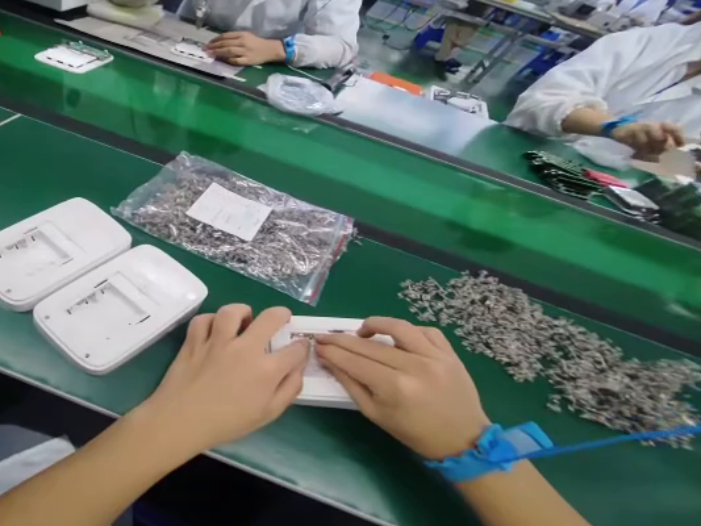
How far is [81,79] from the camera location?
2.614 feet

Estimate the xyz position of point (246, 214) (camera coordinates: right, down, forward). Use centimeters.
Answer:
(-11.1, -7.1, 45.1)

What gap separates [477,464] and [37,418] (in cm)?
41.7

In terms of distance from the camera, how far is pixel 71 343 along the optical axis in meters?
0.28

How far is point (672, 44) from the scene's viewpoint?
113.6cm

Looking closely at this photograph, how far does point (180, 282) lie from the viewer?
1.103ft

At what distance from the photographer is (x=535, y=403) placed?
517 mm

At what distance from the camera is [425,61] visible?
407.9cm

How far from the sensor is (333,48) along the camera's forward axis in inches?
37.46

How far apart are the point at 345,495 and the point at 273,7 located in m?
1.15

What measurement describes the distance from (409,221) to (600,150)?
502 mm

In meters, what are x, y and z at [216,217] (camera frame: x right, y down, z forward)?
(-0.140, -0.064, 0.428)

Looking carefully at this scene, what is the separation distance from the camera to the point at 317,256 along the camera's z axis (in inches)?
18.79

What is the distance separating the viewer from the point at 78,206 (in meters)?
0.33

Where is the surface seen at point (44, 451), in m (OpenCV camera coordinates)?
(-0.295, 0.253, 0.363)
